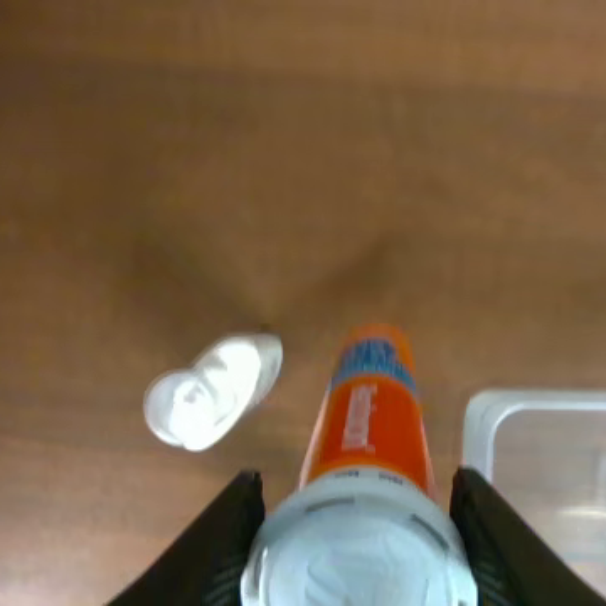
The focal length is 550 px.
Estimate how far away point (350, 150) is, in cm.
37.3
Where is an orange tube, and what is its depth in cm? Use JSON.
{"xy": [367, 431], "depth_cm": 10.6}
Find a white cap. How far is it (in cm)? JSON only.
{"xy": [199, 398], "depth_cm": 22.6}
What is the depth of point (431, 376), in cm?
36.6
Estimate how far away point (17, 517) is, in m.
0.366
